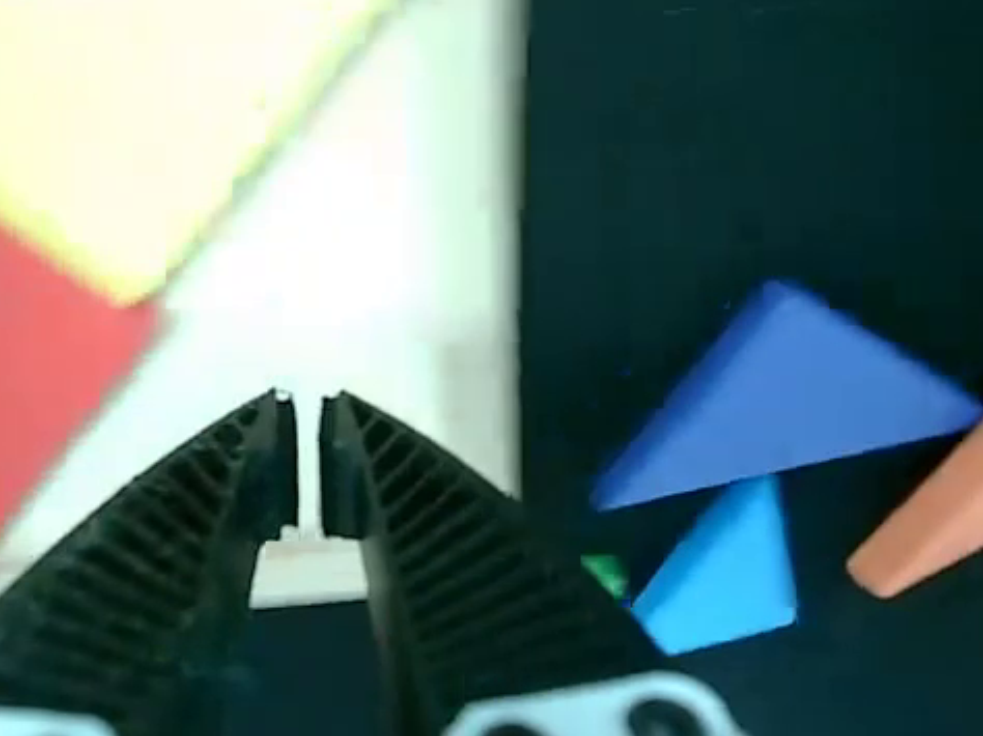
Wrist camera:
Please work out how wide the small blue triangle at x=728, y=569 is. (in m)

0.027

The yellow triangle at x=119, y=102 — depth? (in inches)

5.5

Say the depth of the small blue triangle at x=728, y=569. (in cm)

17.6

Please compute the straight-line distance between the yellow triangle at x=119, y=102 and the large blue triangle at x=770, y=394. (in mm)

117

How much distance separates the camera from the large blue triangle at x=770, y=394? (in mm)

161

